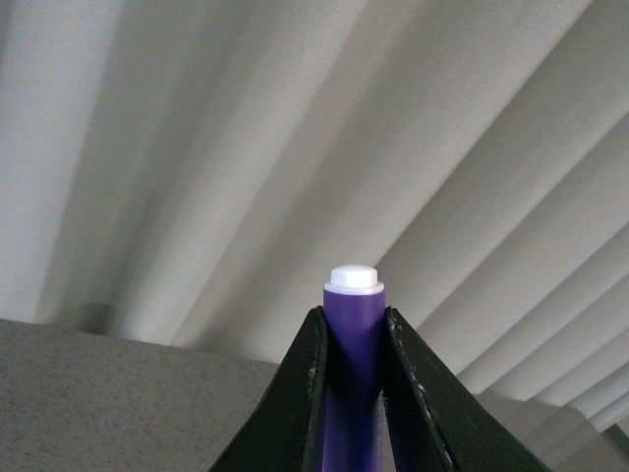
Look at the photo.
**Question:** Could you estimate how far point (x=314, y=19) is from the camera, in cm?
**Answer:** About 28.1 centimetres.

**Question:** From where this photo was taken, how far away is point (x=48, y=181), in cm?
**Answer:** Close to 30.1 centimetres.

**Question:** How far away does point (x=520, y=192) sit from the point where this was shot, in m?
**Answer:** Approximately 0.453 metres.

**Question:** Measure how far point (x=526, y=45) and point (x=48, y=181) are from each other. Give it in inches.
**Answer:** approx 15.8 inches

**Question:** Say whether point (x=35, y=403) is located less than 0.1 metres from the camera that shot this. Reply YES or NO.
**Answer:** NO

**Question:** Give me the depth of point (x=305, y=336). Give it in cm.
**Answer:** About 8.3 centimetres from the camera.

